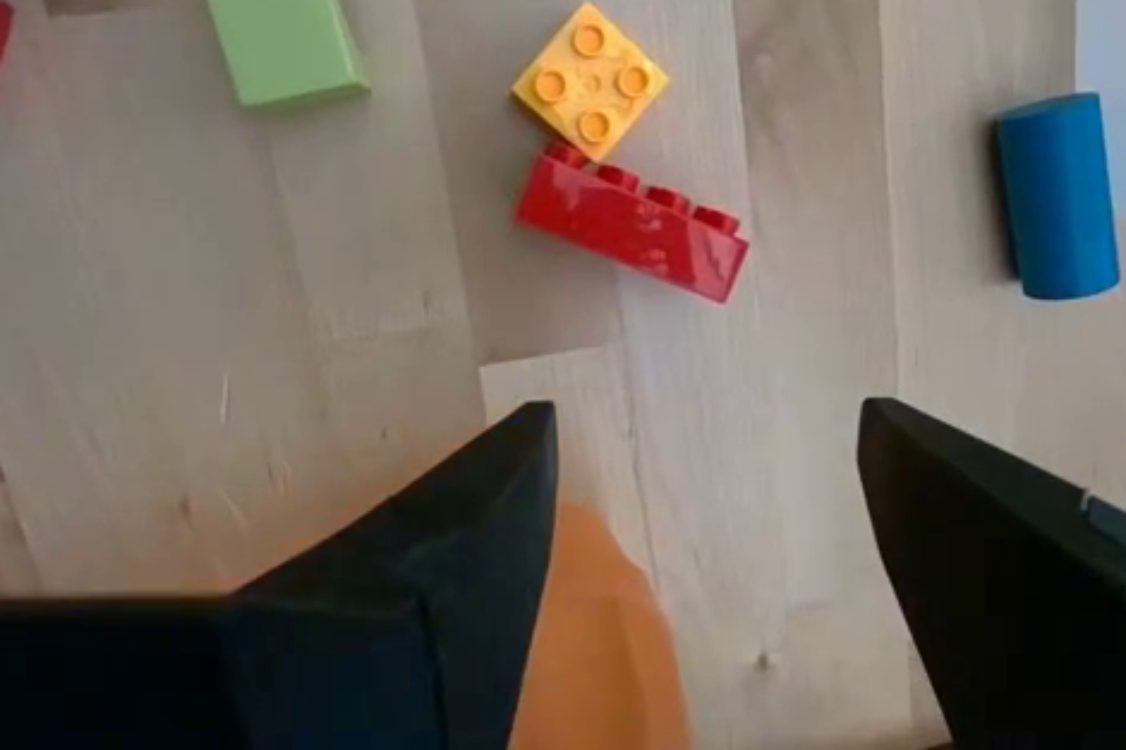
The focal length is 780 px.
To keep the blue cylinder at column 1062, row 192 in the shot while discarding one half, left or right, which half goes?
left

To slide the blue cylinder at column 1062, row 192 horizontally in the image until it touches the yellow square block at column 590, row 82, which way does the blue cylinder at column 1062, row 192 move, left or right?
left

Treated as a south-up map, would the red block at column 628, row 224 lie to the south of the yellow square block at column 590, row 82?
no

